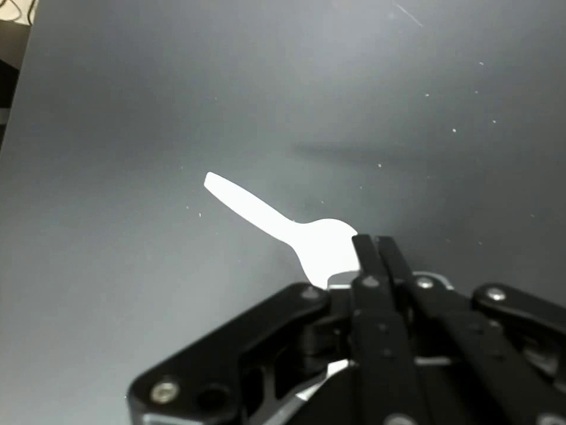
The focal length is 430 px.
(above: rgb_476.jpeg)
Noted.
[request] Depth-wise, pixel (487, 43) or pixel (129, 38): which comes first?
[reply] pixel (487, 43)
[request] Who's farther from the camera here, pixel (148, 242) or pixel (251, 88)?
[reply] pixel (148, 242)
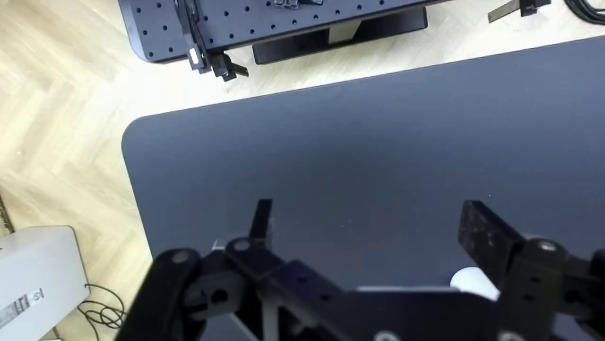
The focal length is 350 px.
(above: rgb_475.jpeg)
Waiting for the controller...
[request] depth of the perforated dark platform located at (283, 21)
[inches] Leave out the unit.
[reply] 19.2
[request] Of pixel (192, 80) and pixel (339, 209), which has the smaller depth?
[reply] pixel (339, 209)
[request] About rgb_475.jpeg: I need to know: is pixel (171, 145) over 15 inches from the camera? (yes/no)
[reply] Yes
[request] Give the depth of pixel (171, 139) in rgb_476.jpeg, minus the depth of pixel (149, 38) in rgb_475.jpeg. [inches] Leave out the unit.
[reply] -5.2
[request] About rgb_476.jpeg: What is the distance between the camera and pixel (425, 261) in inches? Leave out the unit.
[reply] 12.8
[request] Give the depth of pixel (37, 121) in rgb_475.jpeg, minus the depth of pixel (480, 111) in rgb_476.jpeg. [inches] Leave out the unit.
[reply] 42.2
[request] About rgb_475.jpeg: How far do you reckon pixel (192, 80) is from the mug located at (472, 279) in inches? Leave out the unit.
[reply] 44.5
